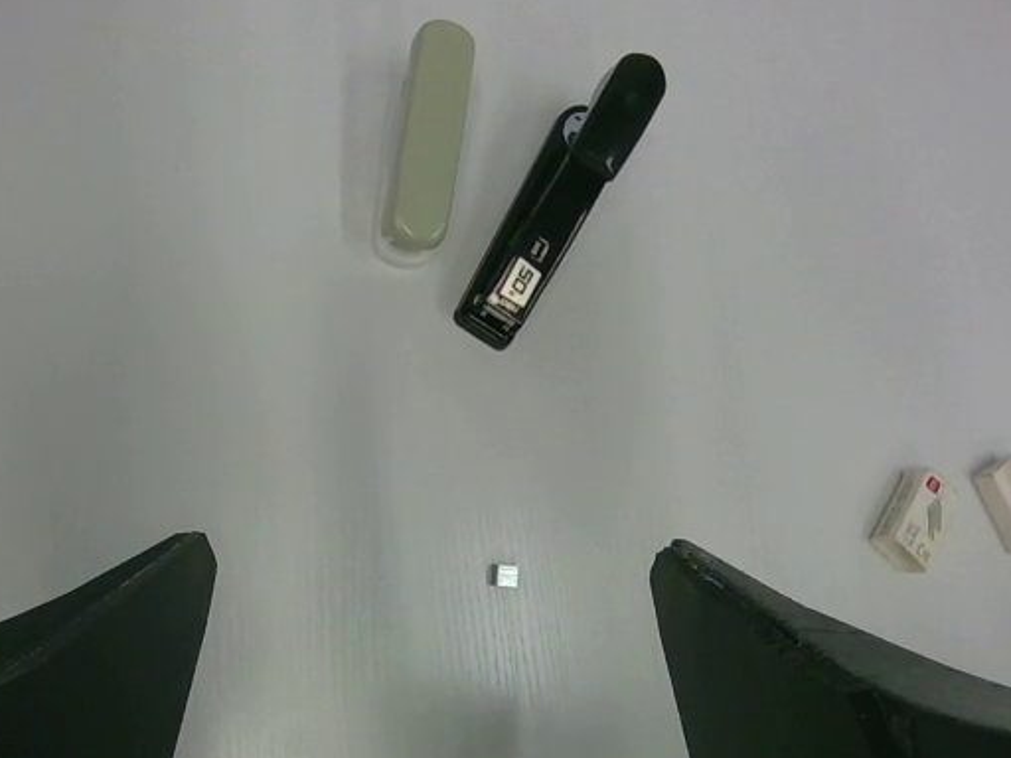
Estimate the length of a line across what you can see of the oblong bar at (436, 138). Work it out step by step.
Actual span: about 2.8 cm
Edges: (400, 132), (462, 143)
Span in pixels = sqrt((462 - 400)^2 + (143 - 132)^2) = 63 px
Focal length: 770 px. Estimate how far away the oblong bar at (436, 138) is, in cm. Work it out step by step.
Distance from the camera = focal length * actual span / span in pixels = 770 * 2.8 / 63 = 34.2 cm
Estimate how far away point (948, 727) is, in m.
0.064
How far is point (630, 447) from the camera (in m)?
0.406
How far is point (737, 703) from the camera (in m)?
0.108
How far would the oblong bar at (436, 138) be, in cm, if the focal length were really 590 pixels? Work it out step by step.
Distance from the camera = focal length * actual span / span in pixels = 590 * 2.8 / 63 = 26.2 cm
